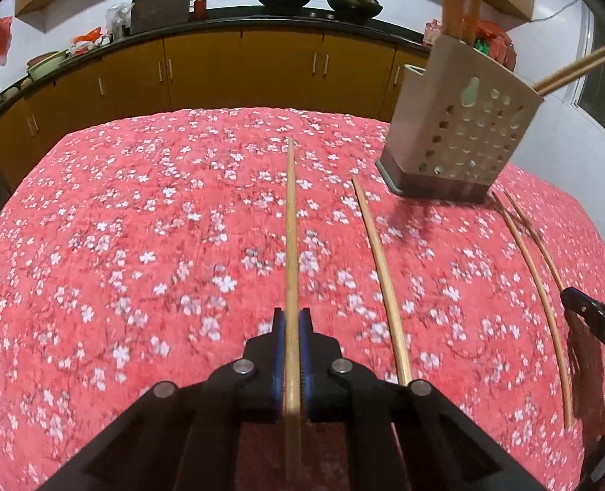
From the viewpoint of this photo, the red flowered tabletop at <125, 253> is 14.1 cm away.
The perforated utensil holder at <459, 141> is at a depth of 17.0 cm.
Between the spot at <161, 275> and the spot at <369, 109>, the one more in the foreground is the spot at <161, 275>.
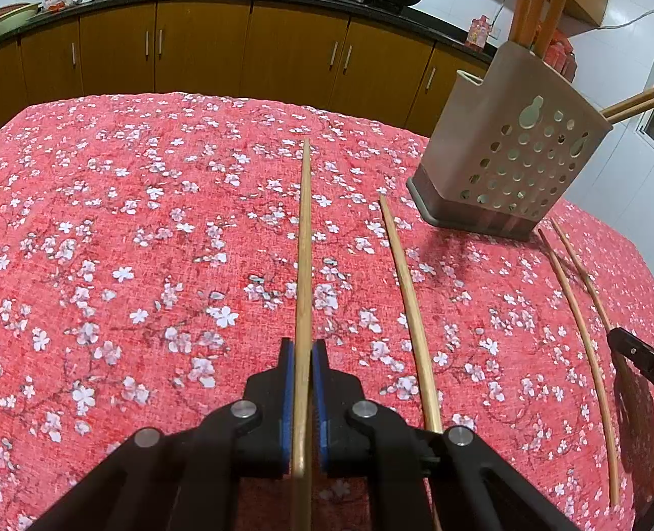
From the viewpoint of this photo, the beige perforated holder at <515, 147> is 17.0 cm away.
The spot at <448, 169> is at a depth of 19.6 cm.
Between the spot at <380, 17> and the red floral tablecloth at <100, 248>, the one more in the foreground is the red floral tablecloth at <100, 248>.
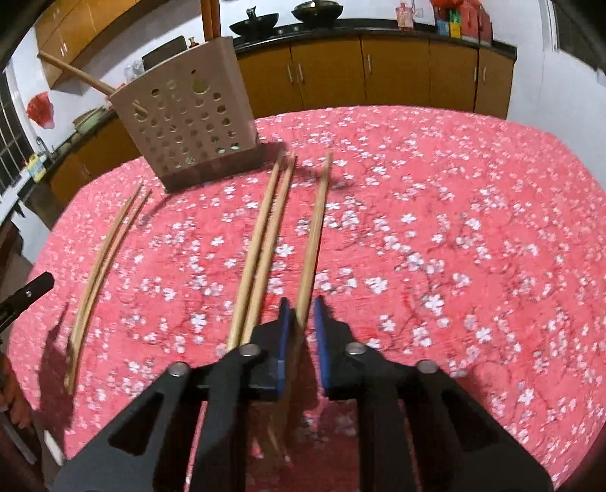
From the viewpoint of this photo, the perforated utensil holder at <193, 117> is 18.0 cm away.
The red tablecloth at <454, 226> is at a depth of 14.7 cm.
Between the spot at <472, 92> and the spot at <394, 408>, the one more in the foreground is the spot at <394, 408>.
